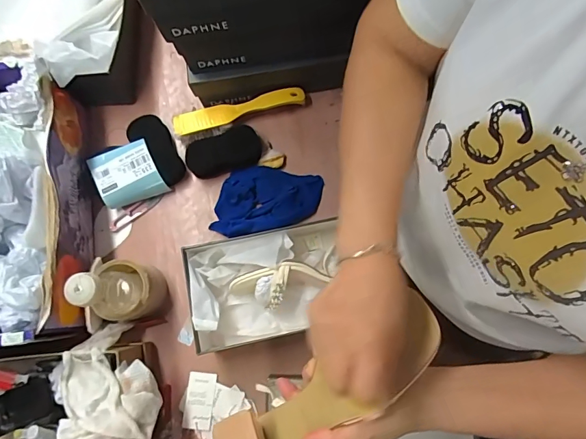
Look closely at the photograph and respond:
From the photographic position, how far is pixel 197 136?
682mm

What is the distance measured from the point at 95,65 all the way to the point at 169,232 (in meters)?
0.279

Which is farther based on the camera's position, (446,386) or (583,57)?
(446,386)

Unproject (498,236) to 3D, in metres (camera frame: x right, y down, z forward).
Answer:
(0.146, 0.012, 0.287)

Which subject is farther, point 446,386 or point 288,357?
point 288,357

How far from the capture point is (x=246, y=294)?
2.055 ft

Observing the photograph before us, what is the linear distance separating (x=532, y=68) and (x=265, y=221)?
0.479 m

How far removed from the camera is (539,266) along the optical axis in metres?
0.264

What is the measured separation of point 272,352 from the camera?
644mm

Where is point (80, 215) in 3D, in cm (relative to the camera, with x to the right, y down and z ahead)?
(-33.3, -0.7, 63.0)

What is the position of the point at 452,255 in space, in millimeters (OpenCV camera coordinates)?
(151, 34, 381)

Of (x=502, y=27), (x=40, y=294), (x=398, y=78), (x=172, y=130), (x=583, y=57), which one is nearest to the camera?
(x=583, y=57)

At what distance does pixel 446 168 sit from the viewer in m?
0.314

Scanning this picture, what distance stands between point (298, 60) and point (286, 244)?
0.285 meters

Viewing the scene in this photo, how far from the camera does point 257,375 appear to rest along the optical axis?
63.0cm

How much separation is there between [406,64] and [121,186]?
0.492 metres

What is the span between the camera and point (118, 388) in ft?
1.683

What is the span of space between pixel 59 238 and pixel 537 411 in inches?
22.97

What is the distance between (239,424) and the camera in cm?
35.2

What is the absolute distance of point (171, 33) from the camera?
519mm

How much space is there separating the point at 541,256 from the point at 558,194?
0.042m

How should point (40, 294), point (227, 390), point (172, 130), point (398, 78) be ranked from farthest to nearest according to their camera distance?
point (172, 130), point (227, 390), point (40, 294), point (398, 78)

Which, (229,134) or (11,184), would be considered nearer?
(11,184)
